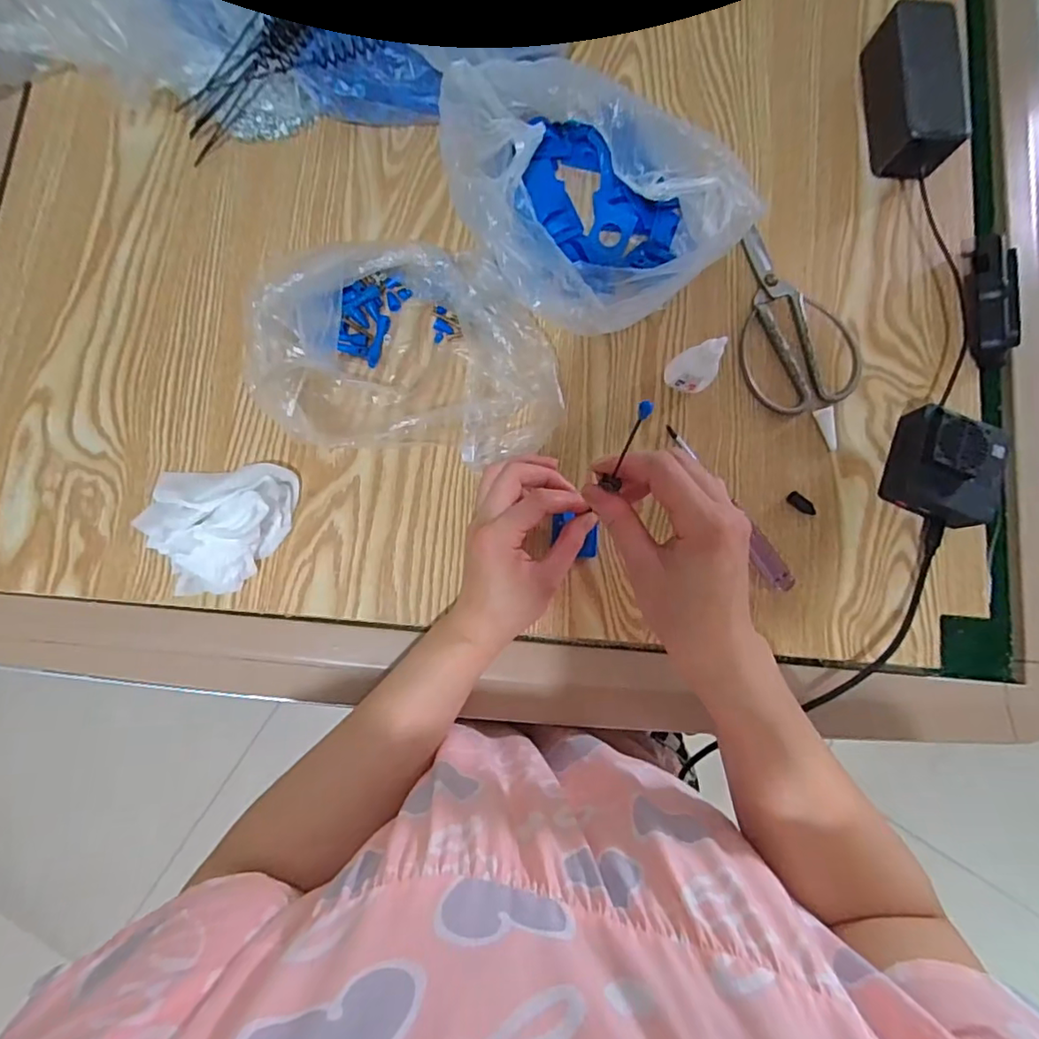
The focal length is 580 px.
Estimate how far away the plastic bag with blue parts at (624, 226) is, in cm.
42.6
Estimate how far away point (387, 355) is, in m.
0.376
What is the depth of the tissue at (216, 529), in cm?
40.2
